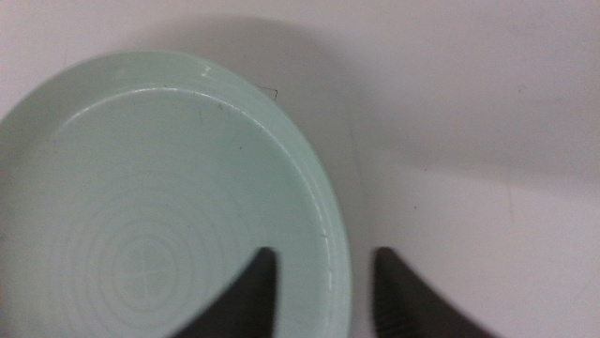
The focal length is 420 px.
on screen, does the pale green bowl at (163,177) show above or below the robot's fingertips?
above
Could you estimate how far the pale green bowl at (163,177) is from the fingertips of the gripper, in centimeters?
9.9
